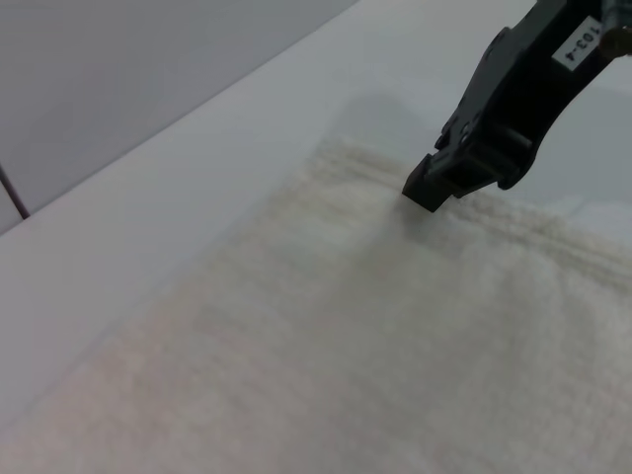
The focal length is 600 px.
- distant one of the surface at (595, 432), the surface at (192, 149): the surface at (192, 149)
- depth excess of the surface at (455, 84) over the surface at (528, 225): 9.6 cm
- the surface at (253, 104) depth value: 40.7 cm
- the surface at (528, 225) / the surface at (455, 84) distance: 13.5 cm
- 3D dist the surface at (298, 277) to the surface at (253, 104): 16.3 cm
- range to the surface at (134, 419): 24.8 cm
